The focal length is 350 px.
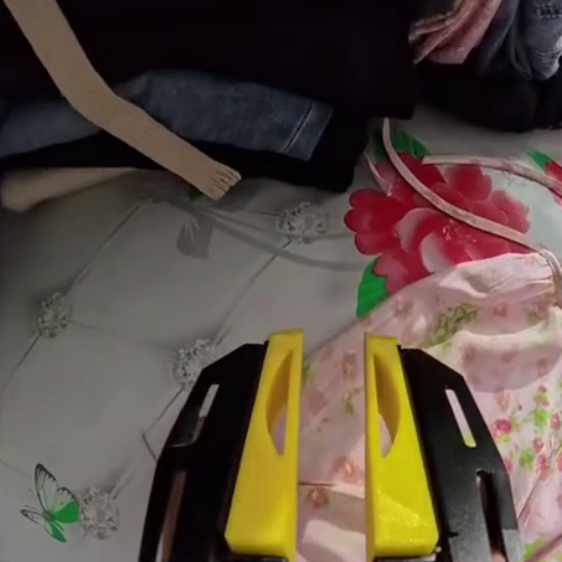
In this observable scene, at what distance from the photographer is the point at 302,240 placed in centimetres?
22.2

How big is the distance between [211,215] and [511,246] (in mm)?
210

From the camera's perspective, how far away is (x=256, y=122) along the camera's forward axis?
0.611 feet

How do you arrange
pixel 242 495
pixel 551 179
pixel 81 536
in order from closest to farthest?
pixel 242 495 → pixel 81 536 → pixel 551 179

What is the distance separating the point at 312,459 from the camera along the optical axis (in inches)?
6.73

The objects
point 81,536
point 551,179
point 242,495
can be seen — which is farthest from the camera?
point 551,179

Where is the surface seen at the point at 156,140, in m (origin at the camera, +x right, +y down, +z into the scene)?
(-0.070, -0.078, 0.183)

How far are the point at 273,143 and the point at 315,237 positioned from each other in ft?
0.209

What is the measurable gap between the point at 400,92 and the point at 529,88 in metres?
0.130

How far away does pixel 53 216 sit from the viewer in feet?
0.801

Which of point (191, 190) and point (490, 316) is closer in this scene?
point (490, 316)

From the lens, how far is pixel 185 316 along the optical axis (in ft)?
0.678

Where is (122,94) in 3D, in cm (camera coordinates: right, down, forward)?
(-7.9, -9.2, 15.3)

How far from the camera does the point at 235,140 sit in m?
0.194

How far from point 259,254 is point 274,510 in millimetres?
171

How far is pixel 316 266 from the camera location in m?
0.214

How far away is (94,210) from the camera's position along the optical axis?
0.242 metres

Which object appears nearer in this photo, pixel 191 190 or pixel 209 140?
pixel 209 140

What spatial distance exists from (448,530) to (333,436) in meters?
0.129

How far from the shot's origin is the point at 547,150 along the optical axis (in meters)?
0.249

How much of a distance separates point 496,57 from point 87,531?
0.426m

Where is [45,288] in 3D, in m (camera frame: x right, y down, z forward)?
(-0.168, 0.000, 0.221)
